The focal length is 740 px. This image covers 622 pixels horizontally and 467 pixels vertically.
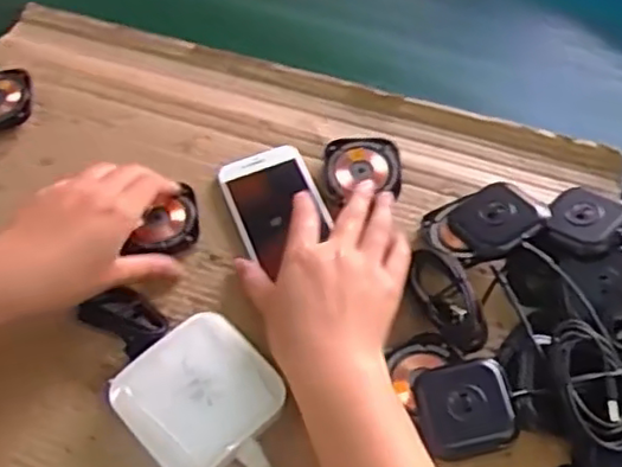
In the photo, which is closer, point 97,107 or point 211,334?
point 211,334

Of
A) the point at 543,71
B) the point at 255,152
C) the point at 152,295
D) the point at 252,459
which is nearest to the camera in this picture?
the point at 252,459

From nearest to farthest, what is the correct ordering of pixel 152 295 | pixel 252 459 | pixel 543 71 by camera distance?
pixel 252 459, pixel 152 295, pixel 543 71

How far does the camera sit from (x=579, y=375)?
0.446 meters

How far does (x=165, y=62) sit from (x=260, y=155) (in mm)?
149

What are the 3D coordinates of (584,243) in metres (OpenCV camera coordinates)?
(0.186, 0.007, 0.501)

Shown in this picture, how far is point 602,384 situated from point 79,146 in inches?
16.99

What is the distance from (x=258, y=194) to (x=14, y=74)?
0.243 m

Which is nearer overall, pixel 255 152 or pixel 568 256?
pixel 568 256

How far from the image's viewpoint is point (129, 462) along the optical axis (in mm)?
480

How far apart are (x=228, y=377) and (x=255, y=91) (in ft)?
0.882

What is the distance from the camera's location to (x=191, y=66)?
25.87 inches

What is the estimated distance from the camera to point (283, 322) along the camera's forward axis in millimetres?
475

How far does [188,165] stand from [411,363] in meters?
0.240

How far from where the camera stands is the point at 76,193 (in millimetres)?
501

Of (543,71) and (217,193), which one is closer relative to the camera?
(217,193)

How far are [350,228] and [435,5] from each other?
0.302 metres

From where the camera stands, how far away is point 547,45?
68.0cm

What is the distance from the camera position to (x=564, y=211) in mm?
519

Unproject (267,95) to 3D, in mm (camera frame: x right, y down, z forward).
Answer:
(-37, -118, 636)

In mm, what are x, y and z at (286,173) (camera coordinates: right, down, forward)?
(-20, -47, 586)

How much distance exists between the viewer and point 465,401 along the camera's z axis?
0.461m

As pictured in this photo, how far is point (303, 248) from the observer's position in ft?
1.615
